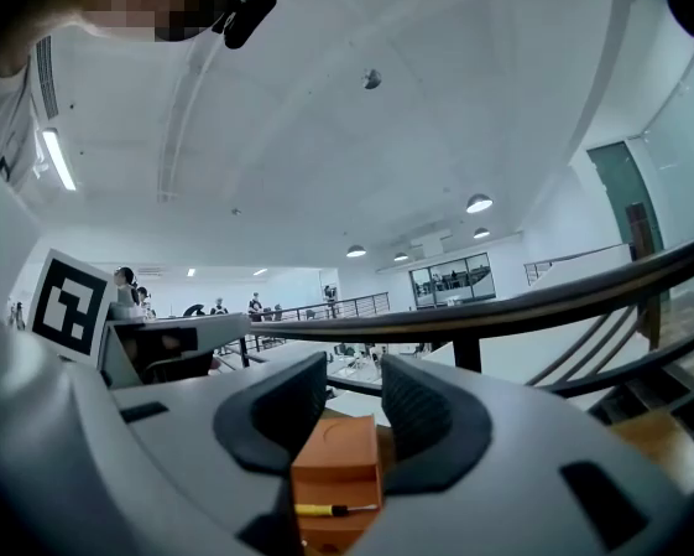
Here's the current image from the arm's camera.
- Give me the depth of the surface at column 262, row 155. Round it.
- 88 in
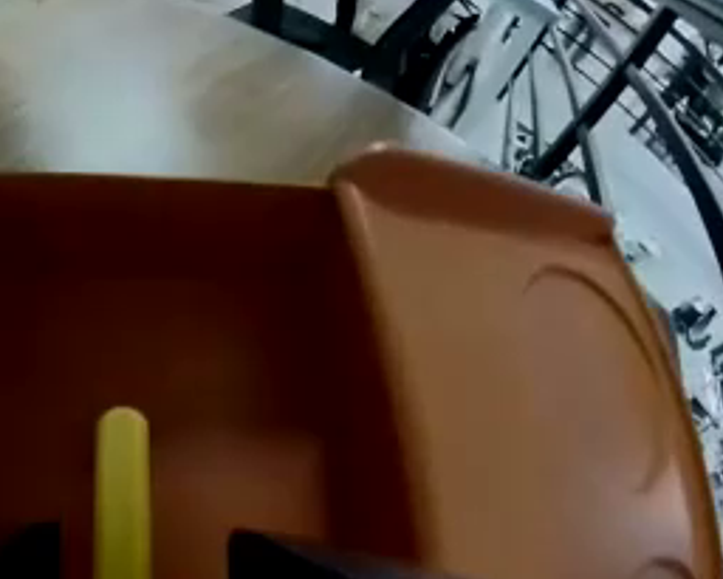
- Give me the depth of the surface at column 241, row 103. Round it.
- 9 in
